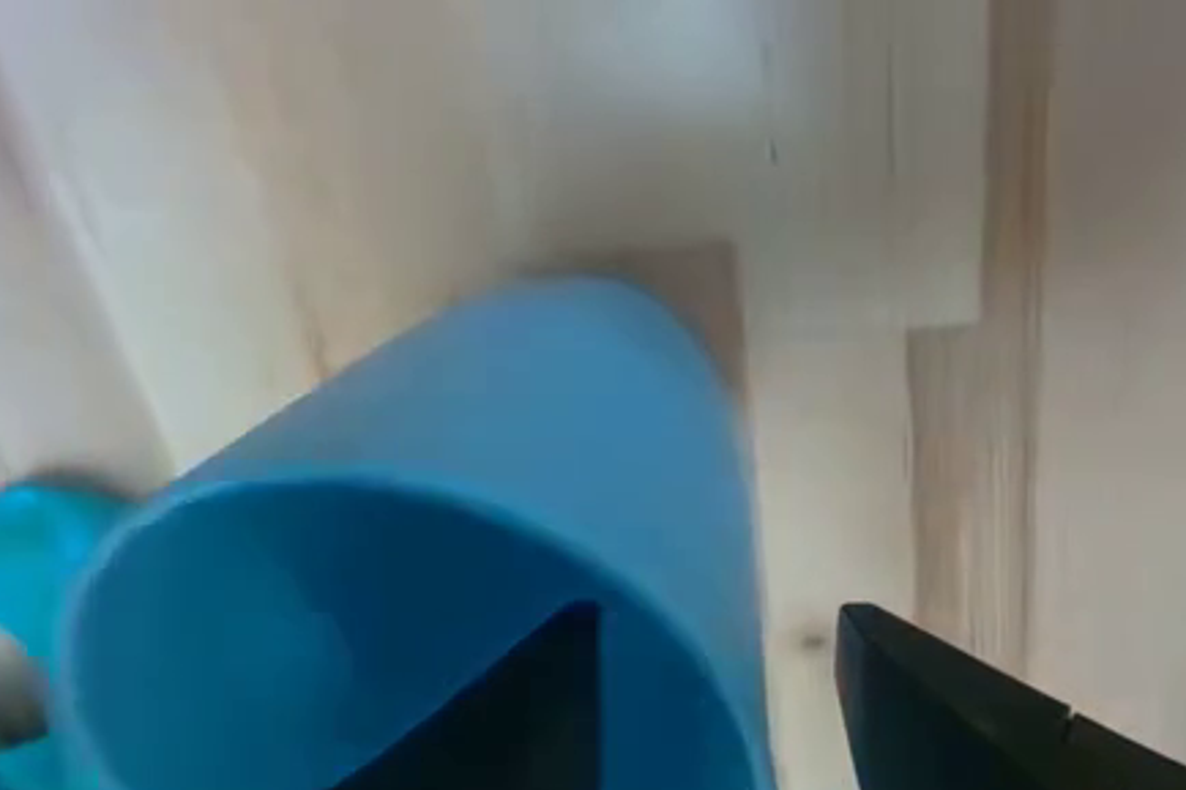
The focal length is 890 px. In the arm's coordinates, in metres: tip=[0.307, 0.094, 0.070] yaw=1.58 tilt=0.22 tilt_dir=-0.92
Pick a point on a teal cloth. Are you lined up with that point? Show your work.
Teal cloth: at (15, 545)
Spot straight below the gripper: (781, 402)
Gap right in the picture ~ -0.179 m
Gap up in the picture ~ -0.044 m
Picture right, in the arm's axes = (cos(yaw), sin(yaw)) = (cos(1.58), sin(1.58)) = (-0.009, 1.000)
Picture up, in the arm's axes = (-sin(yaw), cos(yaw)) = (-1.000, -0.009)
Move = gap right * picture right + gap up * picture up = -0.179 * (-0.009, 1.000) + (-0.044) * (-1.000, -0.009) = (0.046, -0.179) m
Goal = tip + move = (0.307, 0.094) + (0.046, -0.179) = (0.353, -0.085) m
Distance to move = sqrt(0.046**2 + (-0.179)**2) = 0.185 m
Lined up (within 0.02 m)? 0.185 >= 0.02, so no
